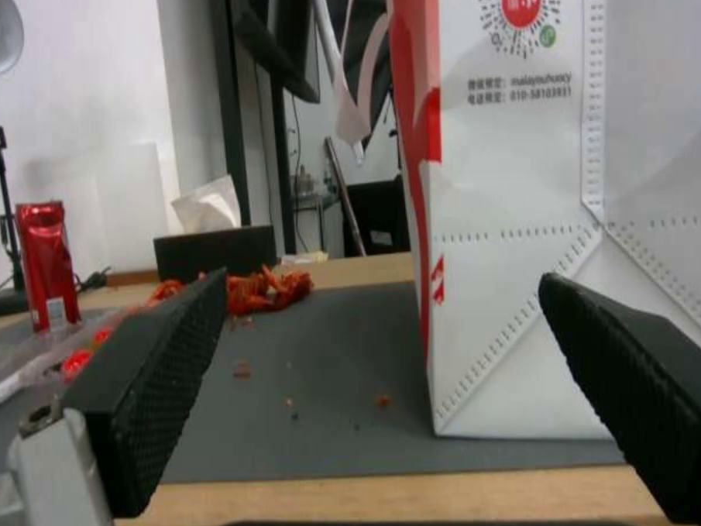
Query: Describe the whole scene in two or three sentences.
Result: Two black textured gripper pads frame a table with a dark grey mat on it. A big white and red bag with printed text stands on the right, while reddish-orange food scraps, a clear plastic item and a red can are on the left. Behind the table are white walls and some dark equipment.
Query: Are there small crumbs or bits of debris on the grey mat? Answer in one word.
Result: Yes
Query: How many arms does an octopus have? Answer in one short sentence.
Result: An octopus has eight arms.
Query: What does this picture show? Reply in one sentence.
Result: It shows a robot gripper's view of a messy table with a white and red bag, a red can and reddish food scraps on it.
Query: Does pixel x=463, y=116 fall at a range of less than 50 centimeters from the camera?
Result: yes
